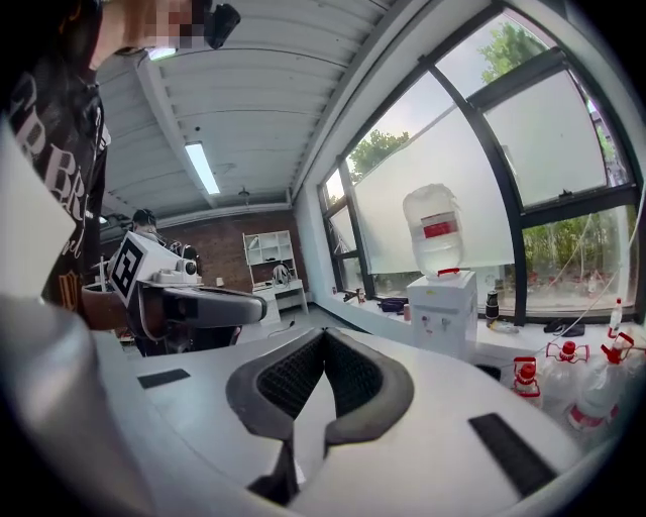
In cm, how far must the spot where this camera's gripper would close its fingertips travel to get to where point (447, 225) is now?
78.5

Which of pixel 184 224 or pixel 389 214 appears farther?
pixel 184 224

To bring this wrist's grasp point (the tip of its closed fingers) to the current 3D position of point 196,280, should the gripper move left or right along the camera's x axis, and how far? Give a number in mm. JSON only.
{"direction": "left", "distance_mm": 172}

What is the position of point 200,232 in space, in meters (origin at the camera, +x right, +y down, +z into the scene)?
(-2.857, -0.544, 2.964)

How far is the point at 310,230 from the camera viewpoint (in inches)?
119.06

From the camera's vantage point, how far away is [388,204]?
1.615m

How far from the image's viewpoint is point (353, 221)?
7.099 feet

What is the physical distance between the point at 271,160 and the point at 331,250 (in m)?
1.991

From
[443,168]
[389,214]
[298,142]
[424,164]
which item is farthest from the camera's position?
[298,142]

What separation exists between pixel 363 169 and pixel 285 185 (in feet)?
6.759

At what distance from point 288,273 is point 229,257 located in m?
1.474

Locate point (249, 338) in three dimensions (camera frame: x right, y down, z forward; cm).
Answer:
(-124.4, 139.1, 224.8)

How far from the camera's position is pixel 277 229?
11.769 feet

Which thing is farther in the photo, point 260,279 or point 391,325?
point 260,279

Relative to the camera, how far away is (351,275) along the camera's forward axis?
2633 mm

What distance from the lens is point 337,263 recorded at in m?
2.918

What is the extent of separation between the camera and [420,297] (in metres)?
0.695

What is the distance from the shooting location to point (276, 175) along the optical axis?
2.802 m

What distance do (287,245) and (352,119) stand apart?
2.733m

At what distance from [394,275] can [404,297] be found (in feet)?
0.944

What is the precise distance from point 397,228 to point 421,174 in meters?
0.612

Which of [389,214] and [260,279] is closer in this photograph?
[389,214]

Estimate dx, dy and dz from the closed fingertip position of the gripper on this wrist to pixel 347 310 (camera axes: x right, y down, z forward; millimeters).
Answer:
(354, 733, 2023)

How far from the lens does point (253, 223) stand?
341.4cm

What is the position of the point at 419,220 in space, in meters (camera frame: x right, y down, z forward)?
(0.476, -0.177, 0.680)

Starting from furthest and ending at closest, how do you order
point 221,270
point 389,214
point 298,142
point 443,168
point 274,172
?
point 221,270 > point 274,172 > point 298,142 > point 389,214 > point 443,168

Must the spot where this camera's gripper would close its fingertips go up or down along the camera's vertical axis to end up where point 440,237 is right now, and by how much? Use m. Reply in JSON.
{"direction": "up", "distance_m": 0.140}
